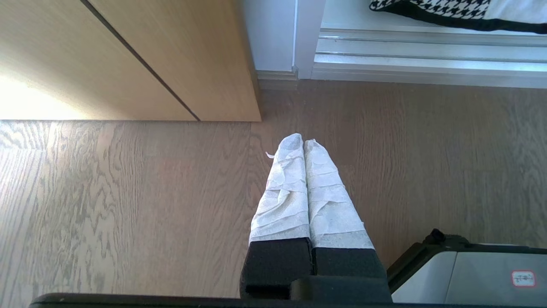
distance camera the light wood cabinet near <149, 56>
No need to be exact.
42 cm or so.

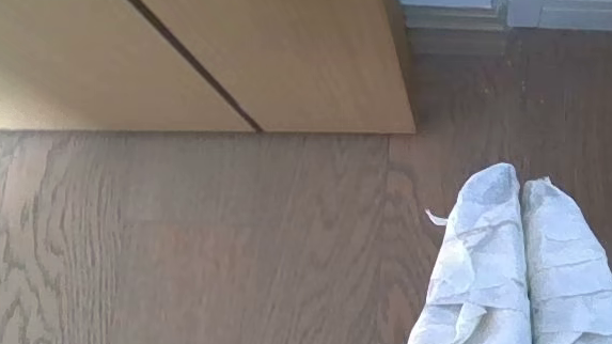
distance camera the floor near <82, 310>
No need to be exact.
77 cm or so.

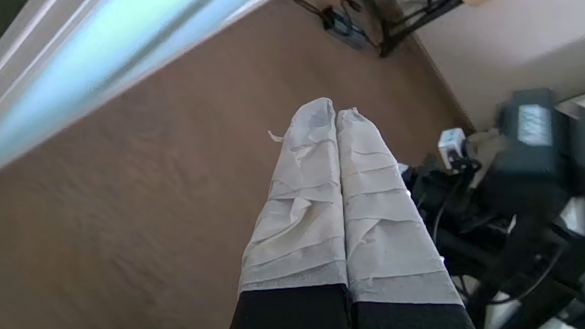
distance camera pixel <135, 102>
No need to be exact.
123 cm or so.

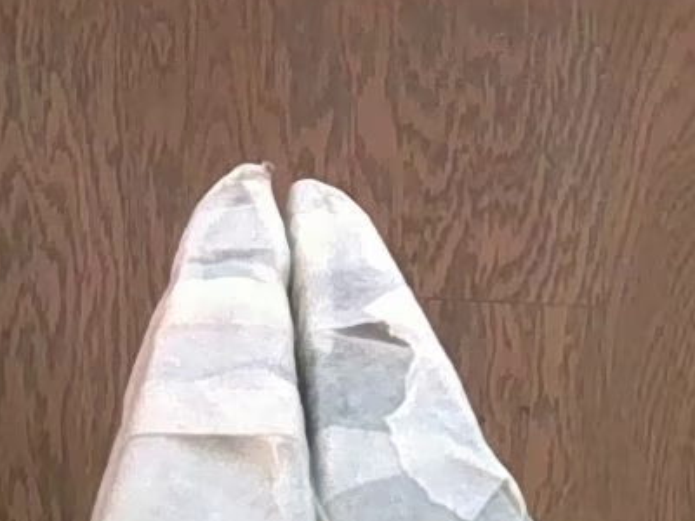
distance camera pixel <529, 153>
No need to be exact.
77 cm or so.

